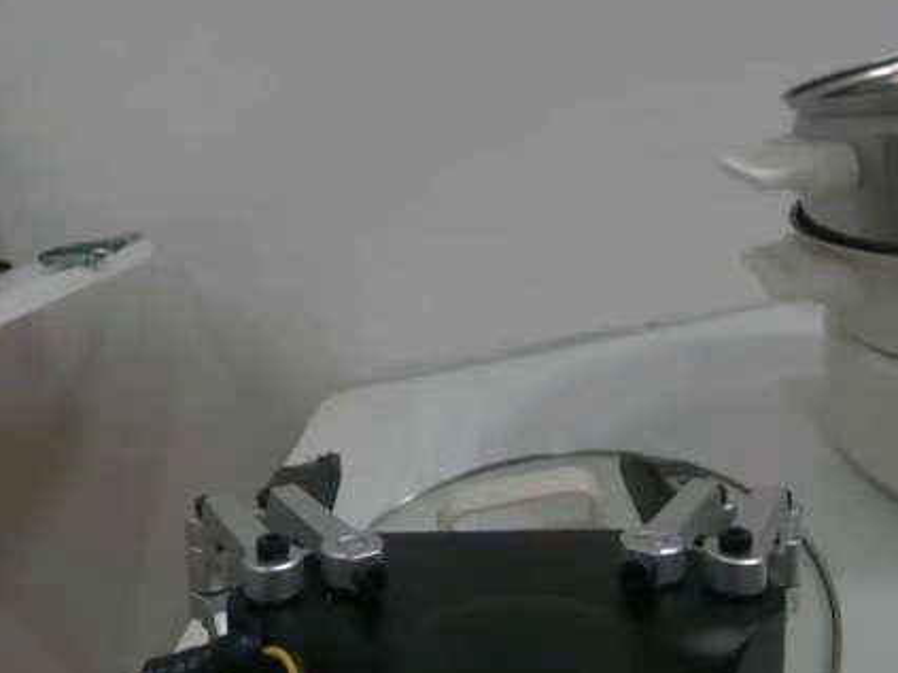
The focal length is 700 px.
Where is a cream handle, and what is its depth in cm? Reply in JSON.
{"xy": [805, 166], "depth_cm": 34.0}
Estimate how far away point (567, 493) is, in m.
0.35
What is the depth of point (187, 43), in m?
0.66
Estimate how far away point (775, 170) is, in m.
0.35
